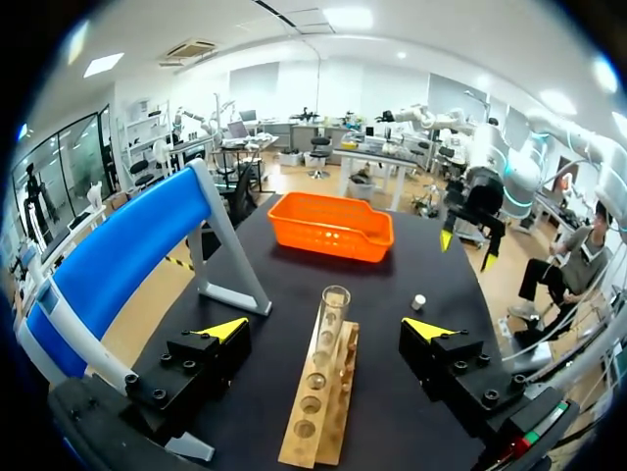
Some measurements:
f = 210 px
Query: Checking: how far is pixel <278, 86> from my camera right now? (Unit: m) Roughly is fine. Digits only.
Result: 4.1
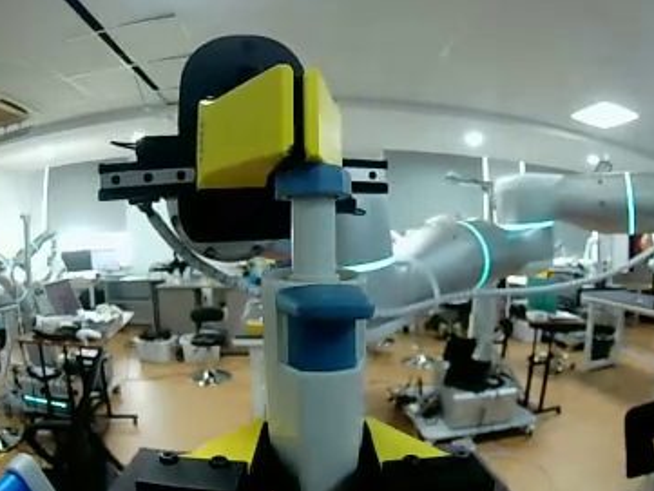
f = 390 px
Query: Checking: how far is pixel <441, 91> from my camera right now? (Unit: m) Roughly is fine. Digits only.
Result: 3.4
